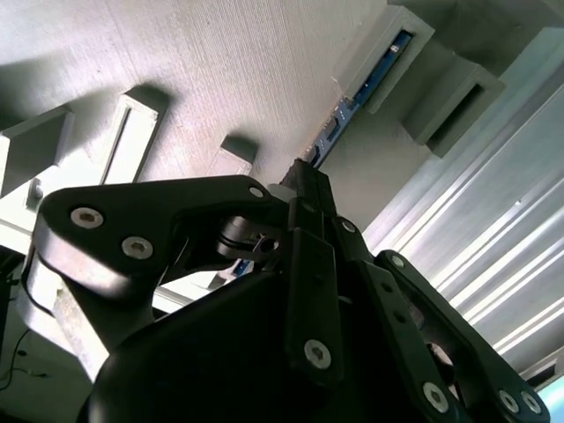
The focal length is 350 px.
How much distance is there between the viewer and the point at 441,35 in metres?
0.142

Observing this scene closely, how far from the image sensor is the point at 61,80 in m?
0.158

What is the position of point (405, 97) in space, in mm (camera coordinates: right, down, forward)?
(56, -50, 155)

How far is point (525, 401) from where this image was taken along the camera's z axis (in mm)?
83

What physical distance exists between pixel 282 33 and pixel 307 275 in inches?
4.21

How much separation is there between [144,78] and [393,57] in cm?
10.6

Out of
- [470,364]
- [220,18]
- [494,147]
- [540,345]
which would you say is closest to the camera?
[470,364]

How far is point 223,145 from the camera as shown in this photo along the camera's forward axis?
16.4cm

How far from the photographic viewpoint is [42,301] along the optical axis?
0.245 feet

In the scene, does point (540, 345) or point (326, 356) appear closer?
point (326, 356)

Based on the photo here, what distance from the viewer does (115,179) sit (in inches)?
6.84

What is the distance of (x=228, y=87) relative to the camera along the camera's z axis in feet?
0.514

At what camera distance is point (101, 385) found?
0.053 meters

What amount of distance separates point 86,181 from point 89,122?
0.112 feet

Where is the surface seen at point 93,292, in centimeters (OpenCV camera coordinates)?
(-3.7, 1.7, 6.9)

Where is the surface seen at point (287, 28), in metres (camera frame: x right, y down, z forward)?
(0.003, -0.074, 0.143)

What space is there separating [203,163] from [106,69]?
60 mm

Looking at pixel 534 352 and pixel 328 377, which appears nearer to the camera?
pixel 328 377

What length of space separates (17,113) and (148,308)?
0.153 m

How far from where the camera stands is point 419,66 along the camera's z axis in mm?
148

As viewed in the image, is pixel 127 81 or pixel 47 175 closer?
pixel 127 81

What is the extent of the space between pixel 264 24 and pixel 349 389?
0.135 meters

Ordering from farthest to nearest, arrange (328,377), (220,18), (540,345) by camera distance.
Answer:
(540,345), (220,18), (328,377)
